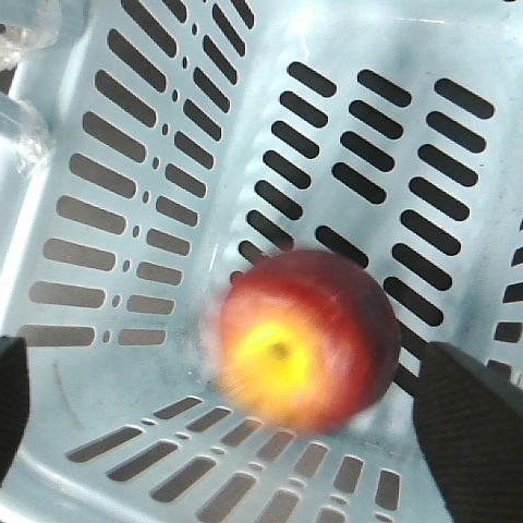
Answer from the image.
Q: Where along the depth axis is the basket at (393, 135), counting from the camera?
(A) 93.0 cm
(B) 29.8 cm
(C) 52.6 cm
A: (B)
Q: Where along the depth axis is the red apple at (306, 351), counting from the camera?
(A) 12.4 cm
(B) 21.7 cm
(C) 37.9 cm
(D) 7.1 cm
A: (B)
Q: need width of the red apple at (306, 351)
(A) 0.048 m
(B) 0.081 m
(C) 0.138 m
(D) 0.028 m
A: (B)
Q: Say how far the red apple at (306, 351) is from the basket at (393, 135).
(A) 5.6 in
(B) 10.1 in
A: (A)
